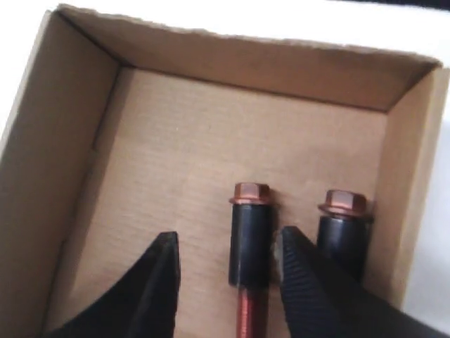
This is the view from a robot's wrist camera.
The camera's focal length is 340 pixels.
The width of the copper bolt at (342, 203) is 1 centimetre.
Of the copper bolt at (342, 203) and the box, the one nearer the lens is the copper bolt.
